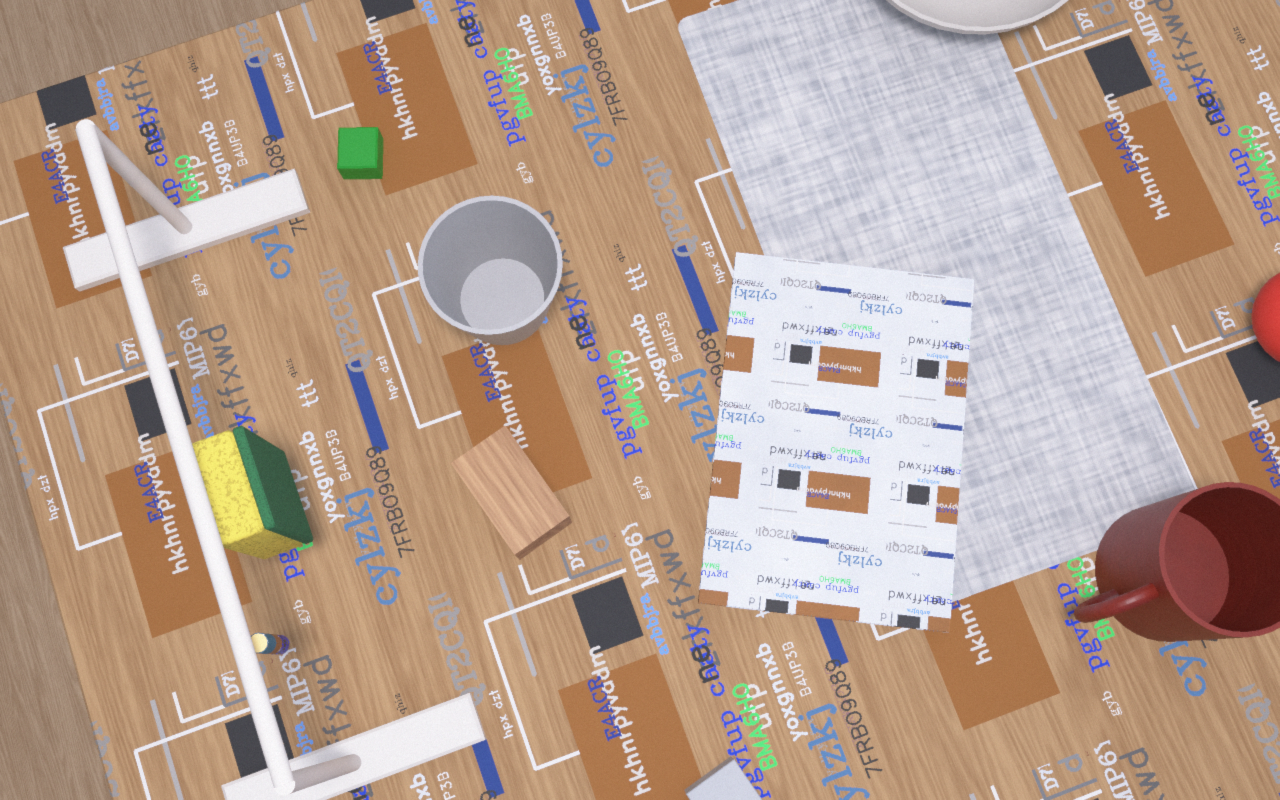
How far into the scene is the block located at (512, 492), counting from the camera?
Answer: I'd estimate 823 millimetres.
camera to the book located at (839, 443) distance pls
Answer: It's about 856 millimetres away.
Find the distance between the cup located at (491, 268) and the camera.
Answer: Depth: 887 millimetres.
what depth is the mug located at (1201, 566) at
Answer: It's roughly 849 millimetres from the lens.
